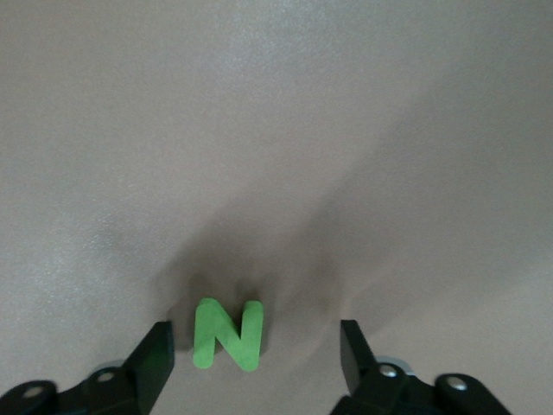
Find the real distance, not the image one, between the surface at (479, 44) and the surface at (205, 367). I need it in mm. Use a full sentence.
A string stretched from the surface at (479, 44) to the surface at (205, 367) would measure 179 mm.

How far is the surface at (258, 14) from the surface at (20, 355)? I need it in mm. Use a full sentence.
The surface at (258, 14) and the surface at (20, 355) sit about 182 mm from each other.

Need depth of the surface at (81, 302) from the camera. I need it in mm. Use a full sentence.
The distance between the camera and the surface at (81, 302) comes out to 148 mm.

Find out if the surface at (479, 44) is farther than 200 mm from the camera
Write 1 for yes and 0 for no.
0

Find the real distance, not the image one, between the surface at (365, 55) and the surface at (81, 302). I need it in mm. Use a full sentence.
The surface at (81, 302) lies at a distance from the surface at (365, 55) of about 161 mm.

